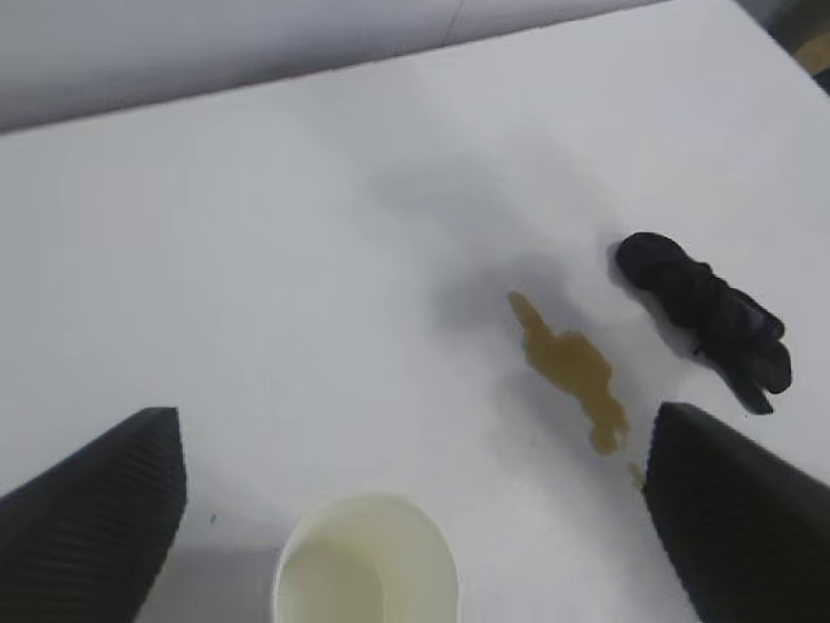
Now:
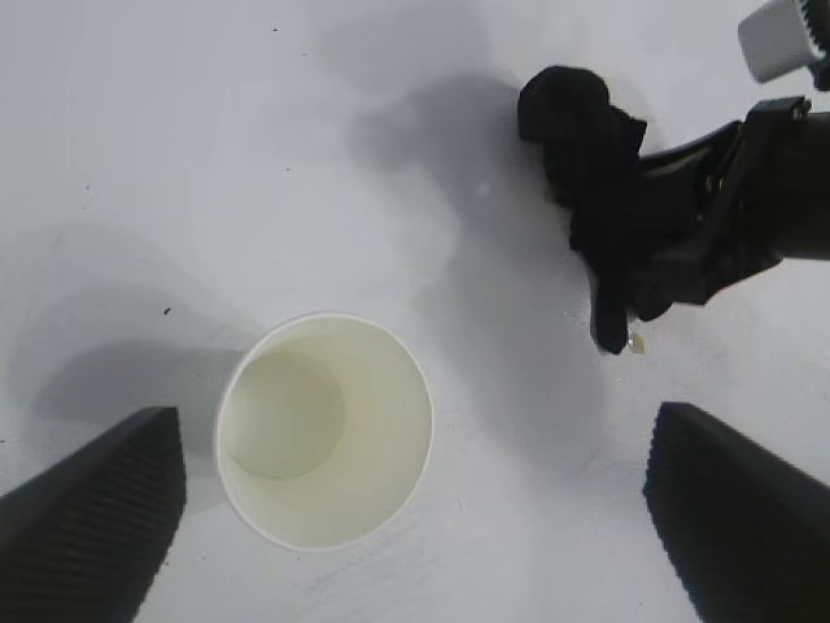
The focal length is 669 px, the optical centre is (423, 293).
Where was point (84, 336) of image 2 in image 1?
hidden
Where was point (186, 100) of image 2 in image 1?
[214, 341]
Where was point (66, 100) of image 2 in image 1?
[119, 358]
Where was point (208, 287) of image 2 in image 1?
[245, 495]
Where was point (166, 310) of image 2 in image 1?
[211, 522]
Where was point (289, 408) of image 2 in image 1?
[330, 599]
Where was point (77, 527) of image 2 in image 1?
on the gripper
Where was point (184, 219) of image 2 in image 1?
[220, 439]
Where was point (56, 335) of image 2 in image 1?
hidden
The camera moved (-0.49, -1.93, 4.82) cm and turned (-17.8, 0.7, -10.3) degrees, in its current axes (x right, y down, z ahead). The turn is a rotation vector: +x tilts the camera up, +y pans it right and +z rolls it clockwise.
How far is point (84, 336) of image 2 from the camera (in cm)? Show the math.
In image 1: hidden, so can't triangulate
Estimated depth ≈ 26.0 cm
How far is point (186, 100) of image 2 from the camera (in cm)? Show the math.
In image 1: (214, 341)
Lens distortion: small
With the camera's turn undone = (214, 341) rotated by (17.8, -0.7, 10.3) degrees = (211, 90)
Disparity in x = 211 - 186 = 25 px
Pixels from centre = 211 - 423 = -212 px
Depth = (focal length · move right - pixels from centre · move ahead) / disparity = (669 · (-0.49) - (-212) · 4.82) / 25 = (-327.81 - (-1021.84)) / 25 = 694.03 / 25 = 27.8 cm
